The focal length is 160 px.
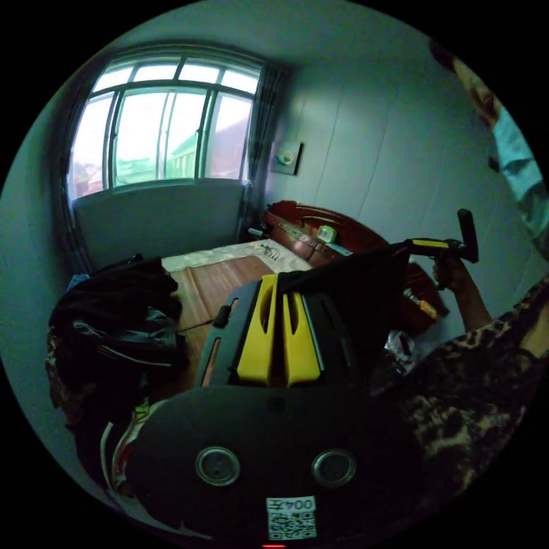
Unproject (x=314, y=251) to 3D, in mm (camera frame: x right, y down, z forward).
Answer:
(543, -380, 2165)

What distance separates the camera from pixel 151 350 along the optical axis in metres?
0.71

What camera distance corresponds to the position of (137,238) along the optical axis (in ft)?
6.49

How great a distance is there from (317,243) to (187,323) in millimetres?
1805

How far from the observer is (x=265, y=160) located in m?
2.68

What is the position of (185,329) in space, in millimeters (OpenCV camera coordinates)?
(-707, 394, 1115)

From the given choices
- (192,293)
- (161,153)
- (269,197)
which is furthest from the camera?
(269,197)

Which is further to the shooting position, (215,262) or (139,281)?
(215,262)

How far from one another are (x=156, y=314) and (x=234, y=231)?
267.5 cm

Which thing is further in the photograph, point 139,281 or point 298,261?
point 298,261

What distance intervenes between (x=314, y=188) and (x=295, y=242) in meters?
0.90

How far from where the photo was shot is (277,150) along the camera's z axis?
2.44m

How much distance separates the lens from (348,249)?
6.336 feet

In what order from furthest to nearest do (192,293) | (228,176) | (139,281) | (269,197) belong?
1. (269,197)
2. (228,176)
3. (192,293)
4. (139,281)

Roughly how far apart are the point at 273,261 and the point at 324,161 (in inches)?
65.48

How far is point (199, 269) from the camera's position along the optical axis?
1.77m

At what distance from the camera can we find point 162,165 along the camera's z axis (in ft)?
5.92

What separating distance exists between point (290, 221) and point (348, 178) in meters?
1.15

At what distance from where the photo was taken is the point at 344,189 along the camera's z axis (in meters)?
1.84

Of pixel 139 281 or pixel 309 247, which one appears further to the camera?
pixel 309 247

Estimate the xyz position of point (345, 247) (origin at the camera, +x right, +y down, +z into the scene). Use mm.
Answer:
(907, -403, 1963)

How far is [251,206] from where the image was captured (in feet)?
10.27

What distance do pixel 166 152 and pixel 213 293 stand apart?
2452 millimetres
